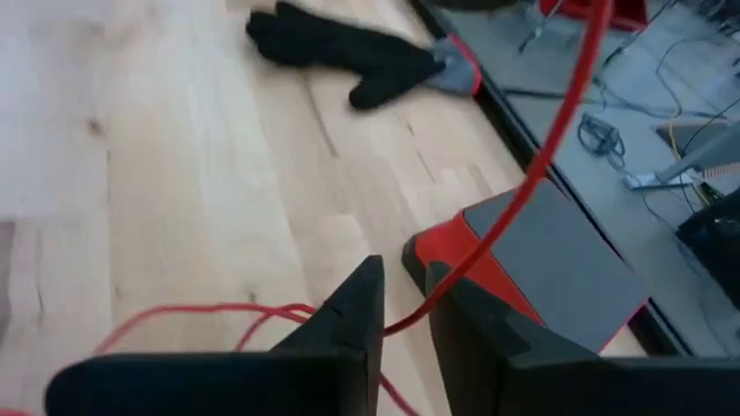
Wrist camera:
Input: In the photo, does the black glove at (302,39) appear to the left of the hand? True or false?
Output: true
Input: fingertips to the black glove at (302,39), forward component along the approach axis only, in meters? No need to be exact. Answer in a sentence.
Output: The gripper's remaining advance to be level with the black glove at (302,39) is 0.24 m.
Input: What's the vertical misalignment between the gripper heading and the black glove at (302,39), seen in the wrist cam, in meters? No need to be exact. Answer in a sentence.
Output: In the gripper's own frame, the black glove at (302,39)'s up/down displacement from the approach line is 0.08 m up.
